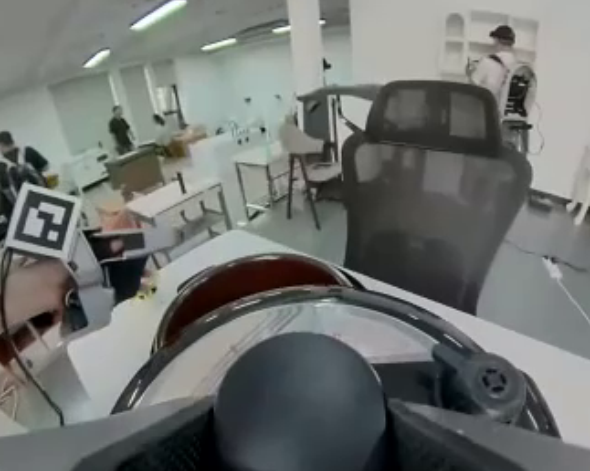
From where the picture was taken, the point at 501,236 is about 0.615 metres away.
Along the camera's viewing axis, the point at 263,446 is 0.065 metres out.
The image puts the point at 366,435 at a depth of 0.068 metres.
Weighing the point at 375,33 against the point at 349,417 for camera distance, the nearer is the point at 349,417.
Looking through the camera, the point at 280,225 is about 2.540 metres away.
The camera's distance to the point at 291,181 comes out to 2.296 metres.
